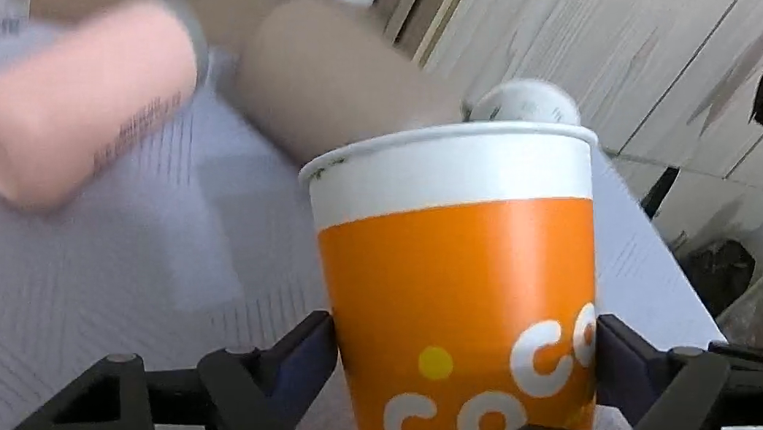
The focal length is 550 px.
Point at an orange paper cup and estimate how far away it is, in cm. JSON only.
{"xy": [461, 301], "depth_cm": 11.4}
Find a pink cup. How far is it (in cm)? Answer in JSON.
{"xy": [81, 104], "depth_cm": 16.7}
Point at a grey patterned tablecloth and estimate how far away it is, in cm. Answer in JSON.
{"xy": [52, 272], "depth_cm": 16.4}
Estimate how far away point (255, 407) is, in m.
0.077
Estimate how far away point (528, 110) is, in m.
0.333
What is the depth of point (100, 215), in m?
0.192
